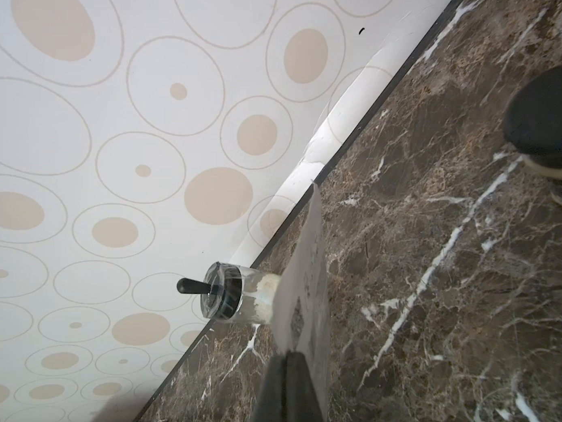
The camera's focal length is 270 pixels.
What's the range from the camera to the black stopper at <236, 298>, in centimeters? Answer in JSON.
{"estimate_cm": 31.4}
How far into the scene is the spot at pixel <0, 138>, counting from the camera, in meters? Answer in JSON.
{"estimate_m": 0.291}
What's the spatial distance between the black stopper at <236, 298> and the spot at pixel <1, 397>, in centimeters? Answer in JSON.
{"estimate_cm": 60.5}
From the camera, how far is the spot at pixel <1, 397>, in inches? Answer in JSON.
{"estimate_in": 21.5}
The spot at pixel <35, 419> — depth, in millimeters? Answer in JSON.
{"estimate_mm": 629}
